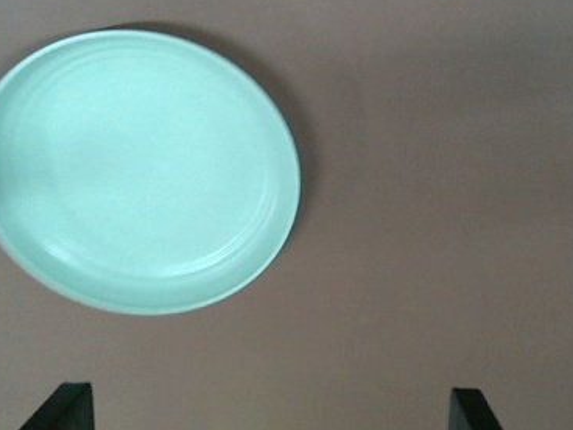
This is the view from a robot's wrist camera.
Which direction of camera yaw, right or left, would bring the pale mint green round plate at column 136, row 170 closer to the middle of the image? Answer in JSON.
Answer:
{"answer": "left"}
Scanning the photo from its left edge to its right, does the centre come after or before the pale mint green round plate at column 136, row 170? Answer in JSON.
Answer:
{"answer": "after"}
